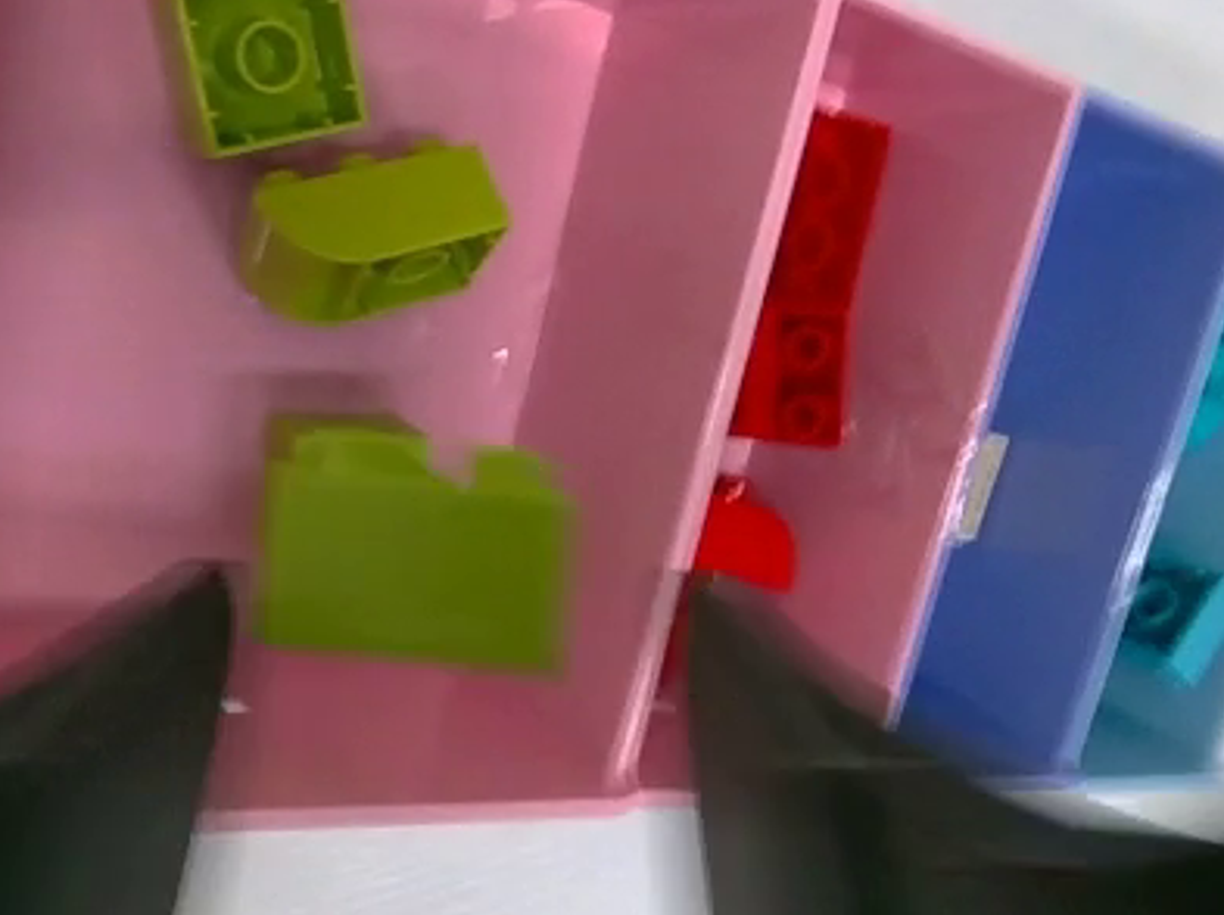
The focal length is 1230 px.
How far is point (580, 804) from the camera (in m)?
0.241
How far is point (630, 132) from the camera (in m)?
0.269
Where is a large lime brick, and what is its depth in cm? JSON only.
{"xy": [412, 539], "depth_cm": 15.0}
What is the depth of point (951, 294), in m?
0.281
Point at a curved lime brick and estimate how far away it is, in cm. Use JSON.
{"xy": [375, 228], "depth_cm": 23.2}
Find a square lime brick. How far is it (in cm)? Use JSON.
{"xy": [263, 57], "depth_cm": 22.5}
